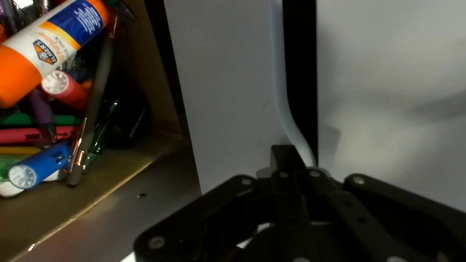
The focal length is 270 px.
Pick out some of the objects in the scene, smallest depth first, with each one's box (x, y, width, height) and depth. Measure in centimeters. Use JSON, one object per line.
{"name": "white panel", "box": [318, 0, 148, 210], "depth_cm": 13.1}
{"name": "orange glue stick", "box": [0, 0, 110, 108], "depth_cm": 15.6}
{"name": "white panel", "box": [165, 0, 124, 192], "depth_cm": 15.8}
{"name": "blue marker", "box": [8, 141, 63, 48], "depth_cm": 17.2}
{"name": "green pen", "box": [0, 154, 30, 28], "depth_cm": 17.8}
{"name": "red marker", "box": [42, 70, 46, 41], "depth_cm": 18.0}
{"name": "red marker", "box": [0, 126, 79, 18], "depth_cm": 18.1}
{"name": "cardboard box", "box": [0, 0, 186, 262], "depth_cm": 18.5}
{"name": "purple pen", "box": [28, 88, 28, 55], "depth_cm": 18.9}
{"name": "green pen", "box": [0, 113, 82, 14], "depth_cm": 19.1}
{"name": "gray pen", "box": [67, 36, 47, 150], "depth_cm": 21.2}

